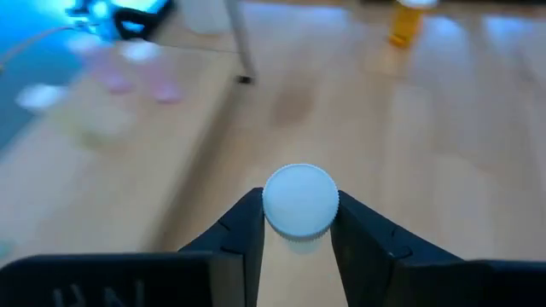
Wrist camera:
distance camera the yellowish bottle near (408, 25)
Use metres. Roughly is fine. 0.37 metres.
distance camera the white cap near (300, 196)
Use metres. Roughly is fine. 0.09 metres.
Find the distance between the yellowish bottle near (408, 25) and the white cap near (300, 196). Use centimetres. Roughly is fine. 37 centimetres.
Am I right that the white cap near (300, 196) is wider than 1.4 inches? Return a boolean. False
